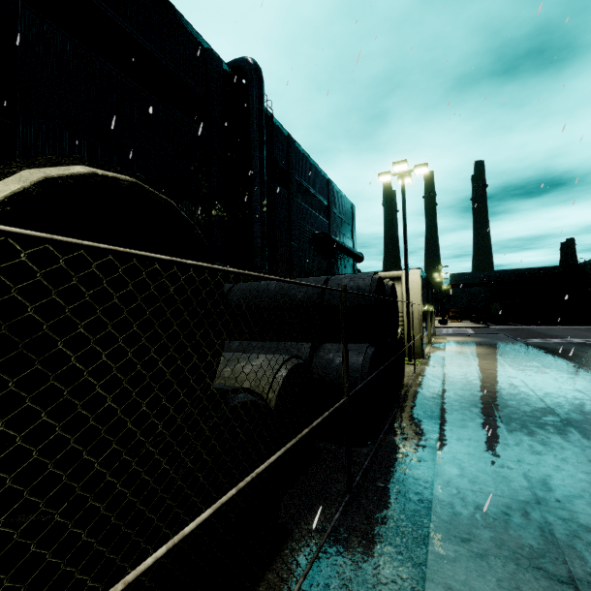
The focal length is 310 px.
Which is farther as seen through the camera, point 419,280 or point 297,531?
point 419,280

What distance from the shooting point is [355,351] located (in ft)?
22.6

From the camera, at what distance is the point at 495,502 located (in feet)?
13.5

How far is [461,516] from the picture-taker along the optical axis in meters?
3.83

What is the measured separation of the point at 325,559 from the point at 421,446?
3.67 m

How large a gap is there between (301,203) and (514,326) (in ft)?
140

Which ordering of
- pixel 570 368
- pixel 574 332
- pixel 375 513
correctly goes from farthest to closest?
pixel 574 332, pixel 570 368, pixel 375 513

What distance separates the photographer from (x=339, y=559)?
133 inches

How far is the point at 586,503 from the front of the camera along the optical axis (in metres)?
4.07

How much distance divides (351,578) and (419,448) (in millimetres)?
3606

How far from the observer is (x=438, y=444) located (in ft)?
19.5

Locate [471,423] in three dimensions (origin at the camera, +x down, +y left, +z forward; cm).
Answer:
(288, -395, 698)

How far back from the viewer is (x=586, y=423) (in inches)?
270

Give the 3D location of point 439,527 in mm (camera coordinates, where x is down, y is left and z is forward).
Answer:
(2740, -1702, 3648)

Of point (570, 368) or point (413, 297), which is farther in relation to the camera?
point (413, 297)

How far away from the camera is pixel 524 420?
7.10m

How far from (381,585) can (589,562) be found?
6.91ft

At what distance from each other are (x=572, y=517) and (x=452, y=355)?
15.0 m

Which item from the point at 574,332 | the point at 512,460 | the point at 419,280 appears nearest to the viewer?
the point at 512,460

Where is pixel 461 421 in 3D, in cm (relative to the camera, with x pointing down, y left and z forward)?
(289, -380, 711)

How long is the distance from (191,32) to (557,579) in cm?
1905

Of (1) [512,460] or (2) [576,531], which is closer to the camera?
(2) [576,531]

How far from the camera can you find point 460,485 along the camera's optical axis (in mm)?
4516
